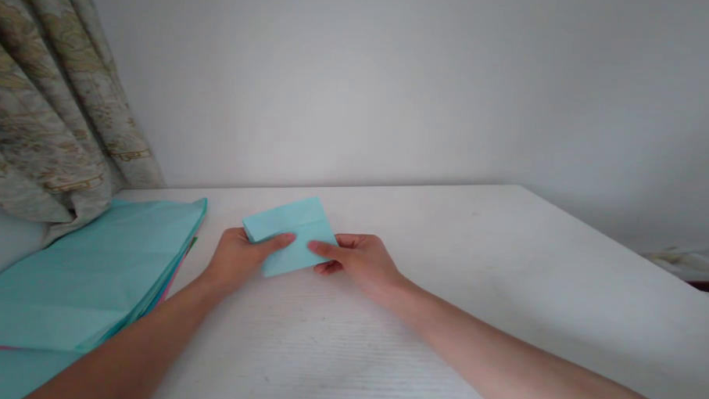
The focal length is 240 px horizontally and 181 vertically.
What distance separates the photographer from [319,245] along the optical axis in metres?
0.319

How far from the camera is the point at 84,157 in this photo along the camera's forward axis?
0.242 meters

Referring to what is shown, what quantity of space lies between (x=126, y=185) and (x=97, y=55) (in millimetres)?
348

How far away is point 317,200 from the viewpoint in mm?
328

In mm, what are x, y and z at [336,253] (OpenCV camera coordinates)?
(-24, 86, 311)

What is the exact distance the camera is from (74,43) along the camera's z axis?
196mm

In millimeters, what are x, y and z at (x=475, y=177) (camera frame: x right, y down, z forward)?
(257, -68, 617)

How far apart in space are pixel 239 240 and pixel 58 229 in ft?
1.076

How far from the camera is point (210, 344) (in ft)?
0.818

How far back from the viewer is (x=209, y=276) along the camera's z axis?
0.800 feet

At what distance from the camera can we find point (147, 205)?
0.397 meters

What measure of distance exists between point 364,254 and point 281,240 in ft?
0.334

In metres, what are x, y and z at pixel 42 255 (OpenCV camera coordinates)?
(-0.452, 0.117, 0.269)

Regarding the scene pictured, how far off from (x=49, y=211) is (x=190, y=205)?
7.72 inches

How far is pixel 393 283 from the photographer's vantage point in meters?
0.288

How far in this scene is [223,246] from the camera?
0.270 m
